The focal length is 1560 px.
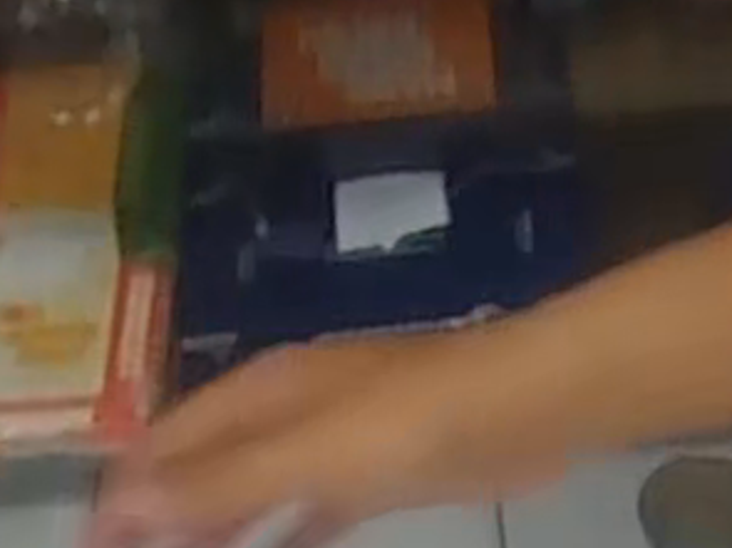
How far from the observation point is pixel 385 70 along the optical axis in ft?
4.098

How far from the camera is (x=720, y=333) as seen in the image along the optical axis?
49.2cm

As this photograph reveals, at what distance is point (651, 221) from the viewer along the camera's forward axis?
3.749ft

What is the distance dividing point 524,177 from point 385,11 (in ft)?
0.680

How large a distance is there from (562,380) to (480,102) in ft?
2.533

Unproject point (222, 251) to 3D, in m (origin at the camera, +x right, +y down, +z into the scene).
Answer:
(-0.102, -0.017, 1.180)

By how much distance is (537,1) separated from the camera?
127.6 cm

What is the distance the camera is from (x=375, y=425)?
1.673ft

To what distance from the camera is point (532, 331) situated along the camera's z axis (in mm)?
506

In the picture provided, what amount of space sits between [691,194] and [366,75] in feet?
0.911

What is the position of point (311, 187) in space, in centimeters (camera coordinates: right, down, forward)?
(-3.8, -6.5, 118.7)

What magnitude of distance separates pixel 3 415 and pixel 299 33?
36.6 cm

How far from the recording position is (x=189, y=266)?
1.182m

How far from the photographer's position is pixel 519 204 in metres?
1.164

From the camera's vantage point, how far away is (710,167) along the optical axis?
1152 mm

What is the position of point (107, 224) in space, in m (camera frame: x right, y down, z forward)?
(-0.189, -0.038, 1.233)
